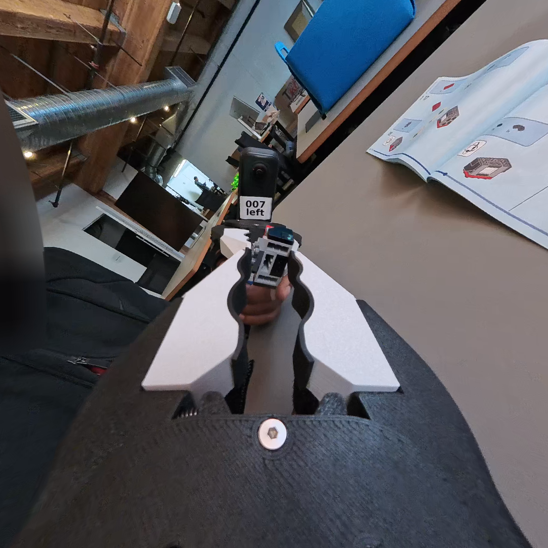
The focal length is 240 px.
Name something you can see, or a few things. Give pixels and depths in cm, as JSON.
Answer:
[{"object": "open instruction booklet", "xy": [485, 149], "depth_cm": 19.0}]

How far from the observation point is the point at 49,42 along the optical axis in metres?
2.86

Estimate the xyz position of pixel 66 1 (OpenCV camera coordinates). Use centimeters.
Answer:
(-251.2, -328.1, 281.0)

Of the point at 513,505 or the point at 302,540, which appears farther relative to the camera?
the point at 513,505

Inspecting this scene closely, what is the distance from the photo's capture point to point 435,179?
8.45 inches

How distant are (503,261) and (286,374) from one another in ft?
0.65

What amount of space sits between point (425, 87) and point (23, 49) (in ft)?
14.62

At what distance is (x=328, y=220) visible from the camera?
362mm

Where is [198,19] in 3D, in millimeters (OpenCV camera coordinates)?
(-1565, -5222, 4802)

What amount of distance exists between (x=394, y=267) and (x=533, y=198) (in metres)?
0.10

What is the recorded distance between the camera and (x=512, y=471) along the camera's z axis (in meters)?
0.10

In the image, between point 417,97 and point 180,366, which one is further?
point 417,97

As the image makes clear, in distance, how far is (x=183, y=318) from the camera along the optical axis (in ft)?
0.27

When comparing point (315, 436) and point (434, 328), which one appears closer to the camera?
point (315, 436)

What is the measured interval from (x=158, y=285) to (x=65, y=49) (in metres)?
3.48

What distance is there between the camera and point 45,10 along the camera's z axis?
8.064ft

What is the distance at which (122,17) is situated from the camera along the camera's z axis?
3.37 metres

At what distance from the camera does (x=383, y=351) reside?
0.07 m
